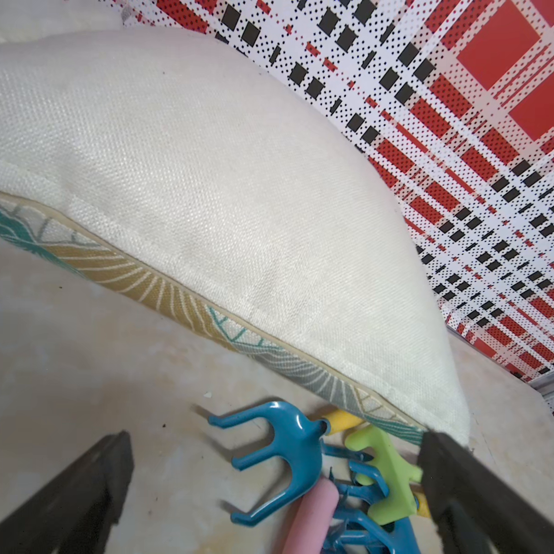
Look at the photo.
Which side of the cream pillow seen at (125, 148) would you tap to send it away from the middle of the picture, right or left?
right
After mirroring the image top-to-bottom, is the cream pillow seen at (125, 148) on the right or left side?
left
